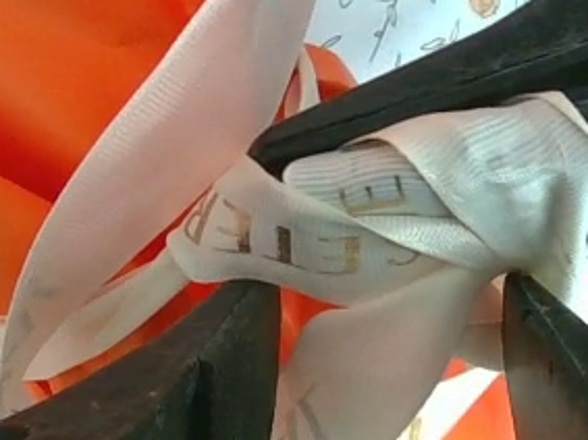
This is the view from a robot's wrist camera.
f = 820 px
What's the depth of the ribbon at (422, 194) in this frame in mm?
about 115 millimetres
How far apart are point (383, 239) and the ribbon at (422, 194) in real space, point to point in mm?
about 11 millimetres
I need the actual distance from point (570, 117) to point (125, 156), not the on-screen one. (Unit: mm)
about 68 millimetres
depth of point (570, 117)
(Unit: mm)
about 105 millimetres
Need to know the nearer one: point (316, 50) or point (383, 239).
point (383, 239)
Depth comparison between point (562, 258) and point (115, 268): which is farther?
point (115, 268)
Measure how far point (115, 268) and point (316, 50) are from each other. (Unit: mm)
about 95 millimetres
